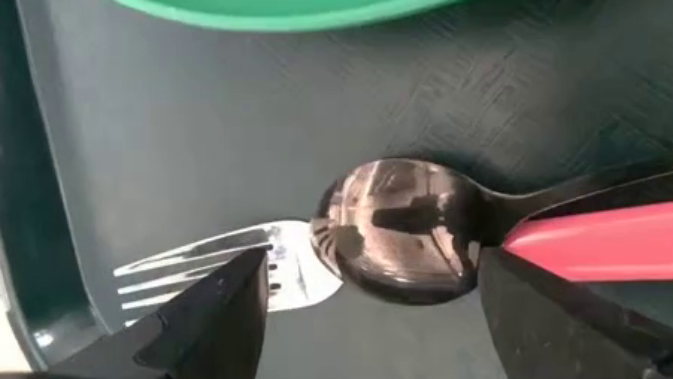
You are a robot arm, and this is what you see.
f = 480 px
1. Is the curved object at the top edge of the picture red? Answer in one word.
No
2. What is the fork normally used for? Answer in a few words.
Picking up and eating food
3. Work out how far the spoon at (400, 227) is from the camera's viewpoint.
0.117 meters.
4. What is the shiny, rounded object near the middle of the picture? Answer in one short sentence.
It is the bowl of a dark metal spoon.
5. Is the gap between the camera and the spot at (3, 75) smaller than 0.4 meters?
Yep.
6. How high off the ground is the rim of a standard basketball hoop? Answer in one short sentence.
The rim is 10 feet, or about 3.05 metres, off the ground.
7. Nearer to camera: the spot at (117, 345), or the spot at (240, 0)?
The spot at (117, 345).
